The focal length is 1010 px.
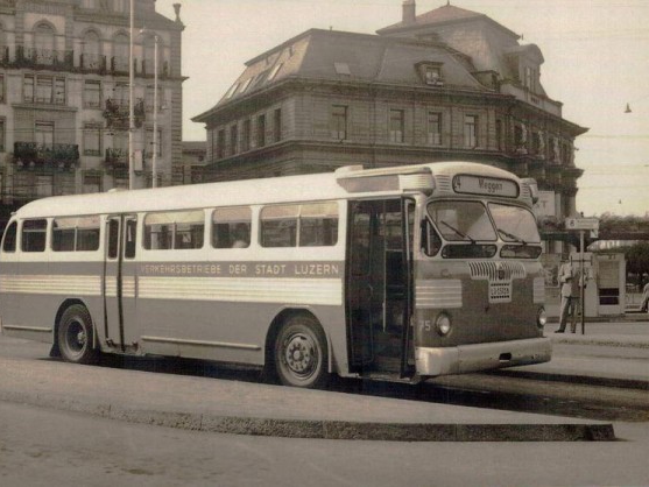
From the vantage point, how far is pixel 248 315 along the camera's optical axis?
13831 millimetres

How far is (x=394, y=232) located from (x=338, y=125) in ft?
153

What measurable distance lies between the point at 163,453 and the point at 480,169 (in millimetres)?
6031

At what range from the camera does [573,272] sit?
2645cm

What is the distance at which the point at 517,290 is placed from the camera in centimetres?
1264

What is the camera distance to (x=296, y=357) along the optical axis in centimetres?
1306

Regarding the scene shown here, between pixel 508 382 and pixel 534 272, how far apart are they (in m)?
2.17

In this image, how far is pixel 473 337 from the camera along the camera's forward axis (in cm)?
1199

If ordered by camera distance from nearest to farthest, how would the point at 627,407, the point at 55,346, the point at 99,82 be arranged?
the point at 627,407
the point at 55,346
the point at 99,82

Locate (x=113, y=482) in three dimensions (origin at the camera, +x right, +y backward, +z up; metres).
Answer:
(-1.51, -7.24, -1.72)

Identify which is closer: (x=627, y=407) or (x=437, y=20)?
(x=627, y=407)

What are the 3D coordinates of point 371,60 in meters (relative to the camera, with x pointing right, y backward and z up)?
(2.79, -60.30, 10.98)

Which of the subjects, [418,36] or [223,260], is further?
[418,36]

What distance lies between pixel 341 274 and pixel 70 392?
353cm

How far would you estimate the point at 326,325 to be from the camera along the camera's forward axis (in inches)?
498

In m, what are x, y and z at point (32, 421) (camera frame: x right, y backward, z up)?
(-2.95, -10.18, -1.79)

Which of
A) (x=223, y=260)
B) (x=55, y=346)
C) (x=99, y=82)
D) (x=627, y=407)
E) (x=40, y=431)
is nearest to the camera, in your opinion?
(x=40, y=431)

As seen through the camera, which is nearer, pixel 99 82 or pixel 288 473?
pixel 288 473

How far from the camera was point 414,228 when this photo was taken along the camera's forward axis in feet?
39.1

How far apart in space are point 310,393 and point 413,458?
3247 millimetres

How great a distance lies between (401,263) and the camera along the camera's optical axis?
1218 centimetres

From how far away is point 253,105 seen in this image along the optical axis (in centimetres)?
6258

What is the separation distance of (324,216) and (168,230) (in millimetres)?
3418
